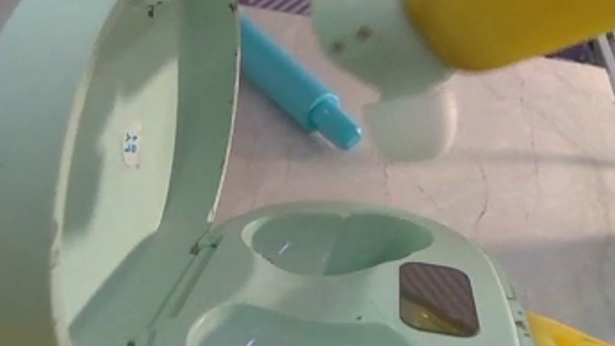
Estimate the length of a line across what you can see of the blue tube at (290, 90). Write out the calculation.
Real size ≈ 3.4 cm
Endpoints: (277, 105), (308, 70)
Size in the image = √((308 - 277)² + (105 - 70)²) = 47 px
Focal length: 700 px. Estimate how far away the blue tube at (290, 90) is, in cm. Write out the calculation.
Distance from the camera = focal length × real size / size in the image = 700 × 3.4 / 47 = 50.6 cm
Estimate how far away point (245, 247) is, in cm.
8.5
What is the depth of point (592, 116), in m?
0.562
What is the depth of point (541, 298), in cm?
39.2
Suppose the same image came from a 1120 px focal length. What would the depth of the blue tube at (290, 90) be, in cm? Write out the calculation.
Distance from the camera = focal length × real size / size in the image = 1120 × 3.4 / 47 = 81.0 cm
